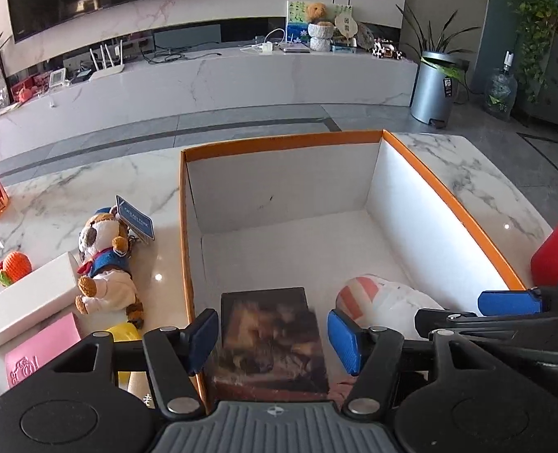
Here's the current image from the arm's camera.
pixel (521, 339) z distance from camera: 7.7 centimeters
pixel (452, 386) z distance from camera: 5.9 centimeters
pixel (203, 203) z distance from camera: 30.8 centimeters
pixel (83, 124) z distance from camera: 139.0 centimeters
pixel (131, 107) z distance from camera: 141.7 centimeters
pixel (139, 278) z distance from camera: 29.9 centimeters
